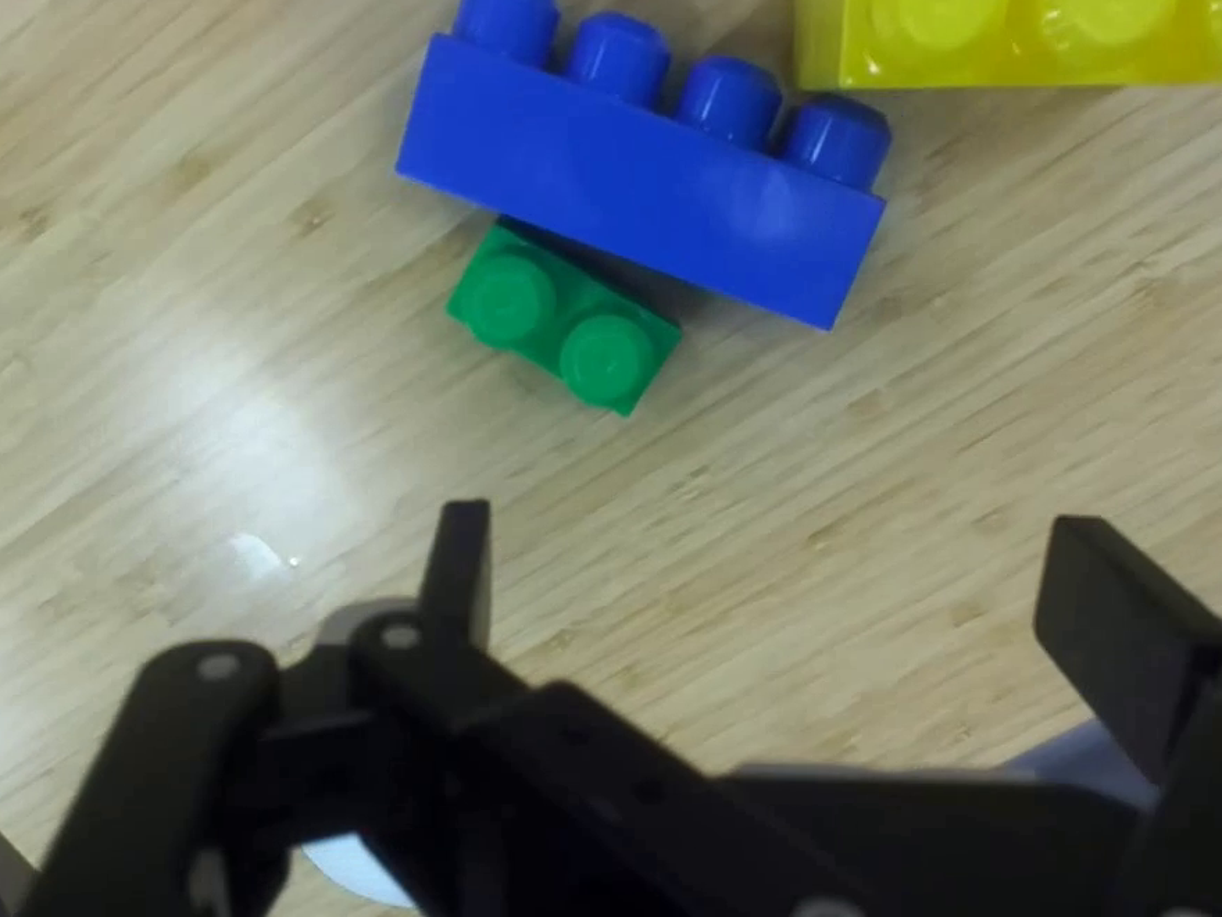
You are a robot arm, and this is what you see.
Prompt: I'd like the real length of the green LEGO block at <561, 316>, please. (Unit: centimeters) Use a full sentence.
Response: In the real world, the longest dimension of the green LEGO block at <561, 316> is about 5.8 cm.

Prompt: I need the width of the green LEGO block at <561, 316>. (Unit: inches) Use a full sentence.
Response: The estimated width of the green LEGO block at <561, 316> is 1.2 in.

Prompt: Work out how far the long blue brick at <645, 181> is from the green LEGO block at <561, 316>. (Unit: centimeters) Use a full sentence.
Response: A straight line from the long blue brick at <645, 181> to the green LEGO block at <561, 316> would be 4.4 cm long.

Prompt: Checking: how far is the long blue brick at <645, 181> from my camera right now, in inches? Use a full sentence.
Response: The distance between the lens and the long blue brick at <645, 181> is 10.4 in.

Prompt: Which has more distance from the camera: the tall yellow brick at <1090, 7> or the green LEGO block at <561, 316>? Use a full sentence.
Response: Between the green LEGO block at <561, 316> and the tall yellow brick at <1090, 7>, the one lying at greater depth is the green LEGO block.

